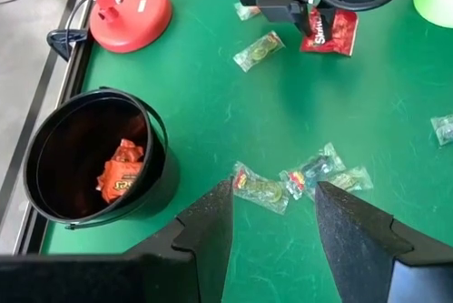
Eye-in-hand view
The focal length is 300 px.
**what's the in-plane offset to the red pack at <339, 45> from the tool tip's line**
right 117 millimeters; up 43 millimeters

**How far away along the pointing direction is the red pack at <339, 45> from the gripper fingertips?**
337 millimeters

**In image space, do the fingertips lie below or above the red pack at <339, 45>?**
below

